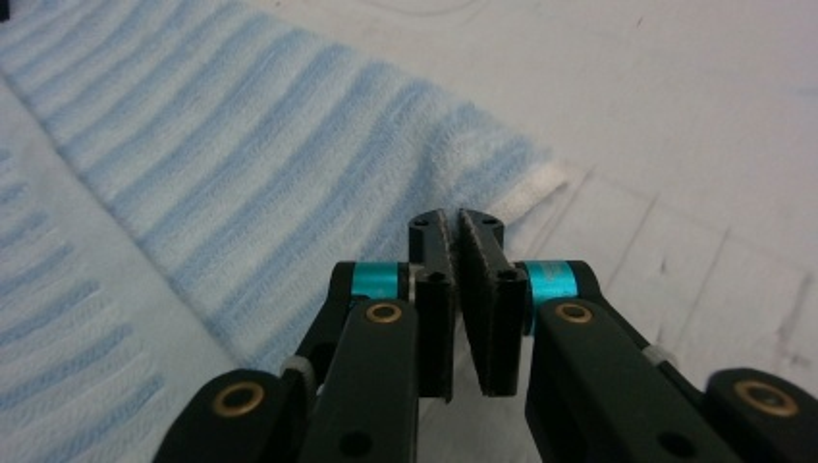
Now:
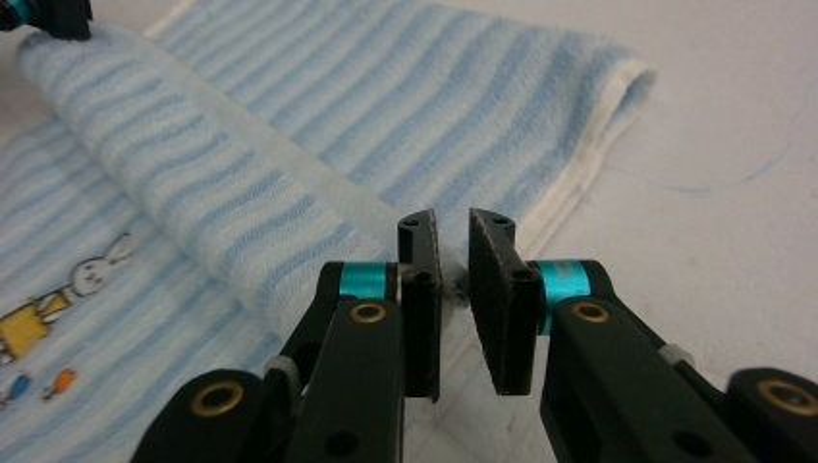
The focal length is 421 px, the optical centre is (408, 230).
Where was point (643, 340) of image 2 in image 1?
on the gripper
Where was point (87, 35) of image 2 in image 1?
out of view
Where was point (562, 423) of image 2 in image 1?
on the gripper
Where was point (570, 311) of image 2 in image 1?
on the gripper
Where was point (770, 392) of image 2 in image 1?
on the gripper
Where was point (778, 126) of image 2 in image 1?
out of view
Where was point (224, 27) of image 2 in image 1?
out of view
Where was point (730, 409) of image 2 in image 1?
on the gripper
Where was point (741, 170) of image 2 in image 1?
out of view
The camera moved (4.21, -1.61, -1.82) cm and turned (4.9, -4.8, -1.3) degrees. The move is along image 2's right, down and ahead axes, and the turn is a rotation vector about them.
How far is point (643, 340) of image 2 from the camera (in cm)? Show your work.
Match in image 1: it moves with the camera, so can't triangulate
Depth by eye ~ 6.0 cm
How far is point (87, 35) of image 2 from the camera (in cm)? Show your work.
Match in image 1: out of view, so can't triangulate
Depth by eye ~ 20.6 cm
